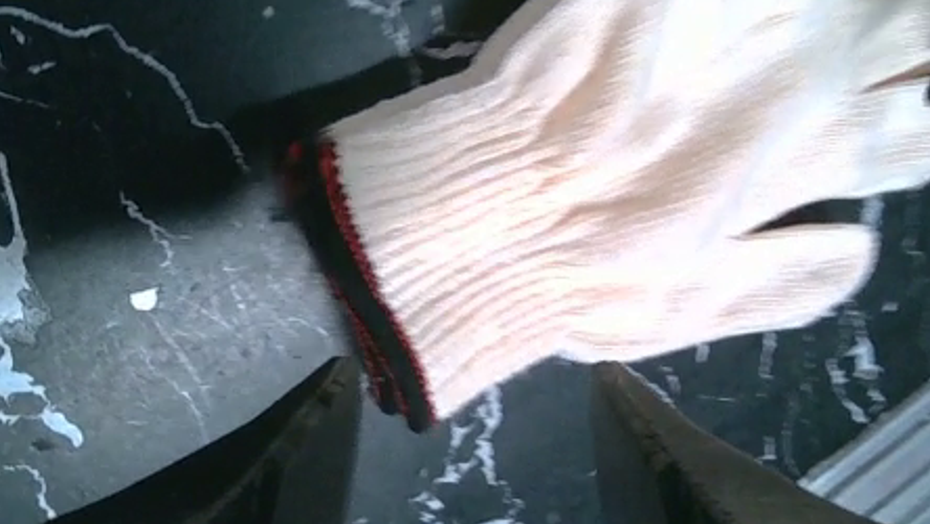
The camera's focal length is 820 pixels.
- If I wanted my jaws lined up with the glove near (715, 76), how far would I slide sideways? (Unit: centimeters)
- right: 5.7 cm
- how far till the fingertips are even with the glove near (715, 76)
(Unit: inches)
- 3.3 in
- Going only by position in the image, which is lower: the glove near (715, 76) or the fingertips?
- the fingertips
